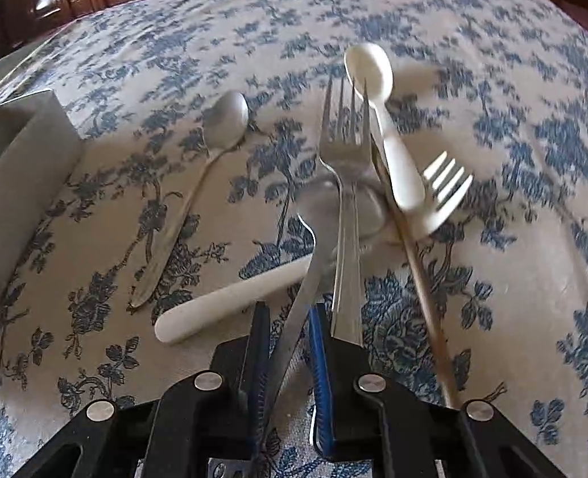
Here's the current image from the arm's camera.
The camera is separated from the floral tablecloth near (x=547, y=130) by 18.4 cm.
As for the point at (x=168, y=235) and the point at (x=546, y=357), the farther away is the point at (x=168, y=235).
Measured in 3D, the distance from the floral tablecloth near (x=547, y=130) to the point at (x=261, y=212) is 19.8 cm.
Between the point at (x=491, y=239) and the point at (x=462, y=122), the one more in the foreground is the point at (x=491, y=239).
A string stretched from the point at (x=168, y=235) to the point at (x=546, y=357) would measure 18.3 cm.
